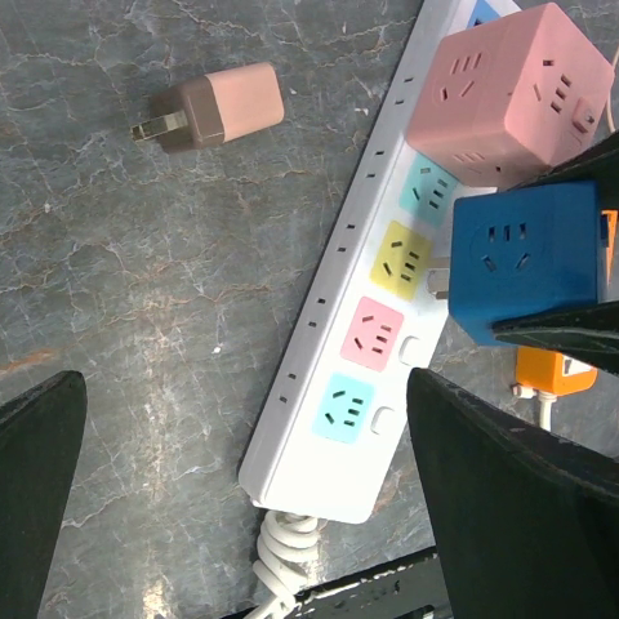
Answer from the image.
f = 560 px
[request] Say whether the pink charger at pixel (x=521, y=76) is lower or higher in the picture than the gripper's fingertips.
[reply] higher
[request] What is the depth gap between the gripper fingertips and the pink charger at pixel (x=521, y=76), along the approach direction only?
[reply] 14.0 centimeters
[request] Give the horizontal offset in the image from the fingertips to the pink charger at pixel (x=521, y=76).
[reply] 11.5 centimeters right
